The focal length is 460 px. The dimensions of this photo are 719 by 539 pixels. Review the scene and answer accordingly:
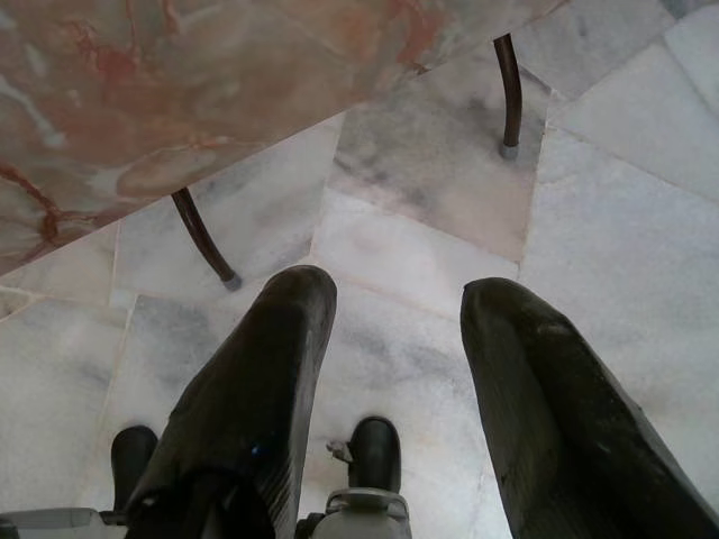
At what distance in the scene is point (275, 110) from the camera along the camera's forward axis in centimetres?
43.0

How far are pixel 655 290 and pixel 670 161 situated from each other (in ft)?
0.691

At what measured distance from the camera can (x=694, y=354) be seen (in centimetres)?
64.3

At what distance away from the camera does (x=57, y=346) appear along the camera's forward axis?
687 mm

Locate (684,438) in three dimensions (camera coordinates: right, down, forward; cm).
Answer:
(46.2, 25.0, 62.2)

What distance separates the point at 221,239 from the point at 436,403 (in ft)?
1.339

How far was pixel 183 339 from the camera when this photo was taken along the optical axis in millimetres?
676

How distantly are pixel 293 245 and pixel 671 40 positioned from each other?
0.712 m

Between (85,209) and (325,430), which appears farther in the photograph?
(325,430)

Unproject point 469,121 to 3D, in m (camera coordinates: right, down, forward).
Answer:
(0.181, -0.225, 0.722)

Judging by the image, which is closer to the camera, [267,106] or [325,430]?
[267,106]

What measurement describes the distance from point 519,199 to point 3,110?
629 millimetres

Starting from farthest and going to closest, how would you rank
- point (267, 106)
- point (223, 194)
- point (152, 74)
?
point (223, 194) > point (267, 106) > point (152, 74)

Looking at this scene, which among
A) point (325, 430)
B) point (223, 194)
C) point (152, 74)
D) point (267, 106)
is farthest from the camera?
point (223, 194)

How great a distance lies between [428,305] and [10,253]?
508mm

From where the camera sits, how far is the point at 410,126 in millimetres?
725

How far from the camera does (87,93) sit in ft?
1.049

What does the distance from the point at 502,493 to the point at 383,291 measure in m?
0.595

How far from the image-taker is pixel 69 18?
0.269 metres

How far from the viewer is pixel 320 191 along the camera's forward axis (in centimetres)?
71.1

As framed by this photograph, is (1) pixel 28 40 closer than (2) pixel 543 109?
Yes

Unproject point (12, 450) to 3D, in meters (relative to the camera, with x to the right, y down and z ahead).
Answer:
(-0.509, 0.282, 0.660)

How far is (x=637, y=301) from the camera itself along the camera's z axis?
660 mm
